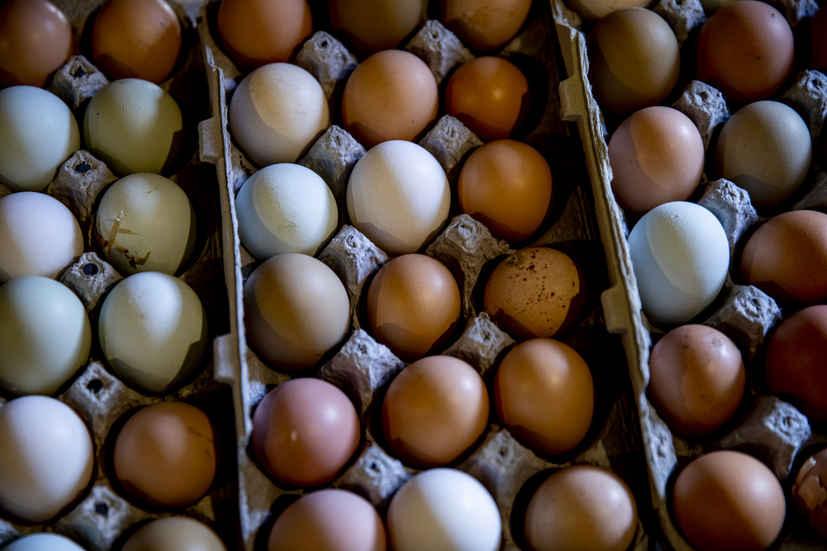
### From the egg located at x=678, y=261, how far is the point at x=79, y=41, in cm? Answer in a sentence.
Measured in 3D, the distance from the egg located at x=678, y=261 to the point at x=79, y=41 is 31.5 centimeters.

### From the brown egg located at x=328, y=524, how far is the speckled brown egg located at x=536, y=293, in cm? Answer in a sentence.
Measured in 3D, the distance from the brown egg located at x=328, y=524 to the speckled brown egg located at x=536, y=293 is 13.3 centimeters.

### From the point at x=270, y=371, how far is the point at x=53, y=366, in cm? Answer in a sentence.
Measured in 3D, the distance from the point at x=270, y=371 to the point at x=53, y=366 is 8.9 centimeters.

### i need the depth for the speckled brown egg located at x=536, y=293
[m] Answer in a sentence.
From the lens, the speckled brown egg located at x=536, y=293 is about 0.371 meters away.

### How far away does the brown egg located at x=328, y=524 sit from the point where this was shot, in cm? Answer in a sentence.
From the viewpoint of this photo, the brown egg located at x=328, y=524 is 31.6 centimeters away.

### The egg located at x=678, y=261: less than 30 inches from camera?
Yes

